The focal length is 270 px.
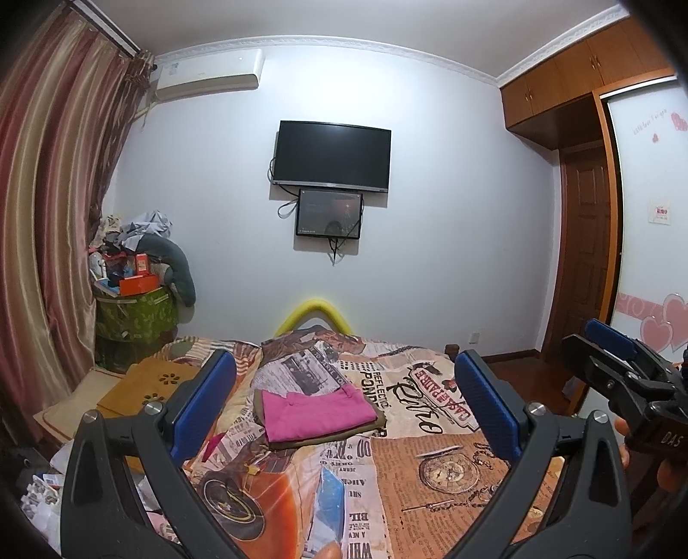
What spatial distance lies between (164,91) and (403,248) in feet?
7.247

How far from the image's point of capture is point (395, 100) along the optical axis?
62.17 inches

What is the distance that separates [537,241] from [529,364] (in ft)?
3.736

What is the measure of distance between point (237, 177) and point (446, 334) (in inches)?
74.66

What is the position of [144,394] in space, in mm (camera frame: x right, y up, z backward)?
(-621, -364, -581)

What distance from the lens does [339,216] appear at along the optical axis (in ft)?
5.258

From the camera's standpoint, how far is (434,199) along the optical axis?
173.0 centimetres

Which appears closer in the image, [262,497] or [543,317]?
[262,497]

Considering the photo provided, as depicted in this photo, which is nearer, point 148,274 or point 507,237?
point 148,274

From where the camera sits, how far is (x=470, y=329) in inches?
76.57

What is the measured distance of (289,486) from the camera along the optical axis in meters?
0.365

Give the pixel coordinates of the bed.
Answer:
(451, 469)

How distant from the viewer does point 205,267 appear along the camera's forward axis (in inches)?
63.60

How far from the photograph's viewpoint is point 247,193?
1.583 meters

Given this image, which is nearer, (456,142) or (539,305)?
(456,142)

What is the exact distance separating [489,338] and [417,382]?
62.70 inches

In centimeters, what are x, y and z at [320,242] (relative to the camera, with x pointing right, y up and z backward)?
(-15.8, 22.0, -168.8)

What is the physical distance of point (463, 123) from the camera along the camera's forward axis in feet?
5.448
